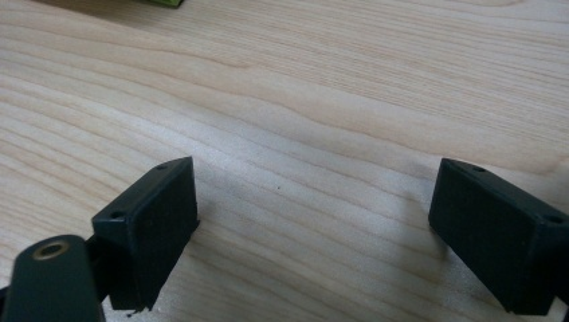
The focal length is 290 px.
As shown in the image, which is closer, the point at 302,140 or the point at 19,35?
the point at 302,140

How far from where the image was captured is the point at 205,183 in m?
0.11

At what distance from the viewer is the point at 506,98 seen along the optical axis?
12.4 cm

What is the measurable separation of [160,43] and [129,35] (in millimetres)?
18

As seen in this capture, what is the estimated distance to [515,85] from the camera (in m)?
0.13

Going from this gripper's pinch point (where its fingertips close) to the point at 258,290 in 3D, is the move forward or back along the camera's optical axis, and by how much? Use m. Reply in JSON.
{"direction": "back", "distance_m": 0.022}

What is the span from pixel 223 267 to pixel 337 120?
0.07 metres

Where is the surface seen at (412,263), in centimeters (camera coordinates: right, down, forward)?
(4.1, 3.3, 9.4)

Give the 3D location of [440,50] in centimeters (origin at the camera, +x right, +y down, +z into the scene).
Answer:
(7.5, -5.3, 13.8)

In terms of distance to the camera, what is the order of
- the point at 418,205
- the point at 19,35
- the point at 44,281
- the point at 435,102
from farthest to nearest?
the point at 19,35 > the point at 435,102 > the point at 418,205 > the point at 44,281

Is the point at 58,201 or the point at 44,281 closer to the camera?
the point at 44,281

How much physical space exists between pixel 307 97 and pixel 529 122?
9.1 centimetres

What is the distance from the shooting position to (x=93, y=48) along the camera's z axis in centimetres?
14.0

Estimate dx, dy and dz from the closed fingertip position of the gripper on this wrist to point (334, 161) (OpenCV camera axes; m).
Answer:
(0.010, -0.006, -0.001)

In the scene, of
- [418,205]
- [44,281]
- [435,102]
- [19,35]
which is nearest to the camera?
[44,281]

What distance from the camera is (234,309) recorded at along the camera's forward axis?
8.8 cm

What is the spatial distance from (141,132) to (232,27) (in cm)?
7.0

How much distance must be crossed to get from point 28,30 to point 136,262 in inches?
6.20

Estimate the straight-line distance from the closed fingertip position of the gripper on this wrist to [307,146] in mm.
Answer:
12

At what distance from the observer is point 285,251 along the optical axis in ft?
0.31

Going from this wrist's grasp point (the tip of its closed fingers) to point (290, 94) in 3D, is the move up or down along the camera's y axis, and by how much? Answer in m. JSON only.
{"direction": "up", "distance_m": 0.035}

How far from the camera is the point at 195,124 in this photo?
0.391 feet

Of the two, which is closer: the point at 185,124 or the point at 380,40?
the point at 185,124

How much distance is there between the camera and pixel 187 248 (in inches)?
3.82

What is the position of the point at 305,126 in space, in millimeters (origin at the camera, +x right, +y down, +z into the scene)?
(9, -14, 118)

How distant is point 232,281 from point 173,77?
9.2cm

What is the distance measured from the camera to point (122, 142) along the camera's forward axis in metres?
0.12
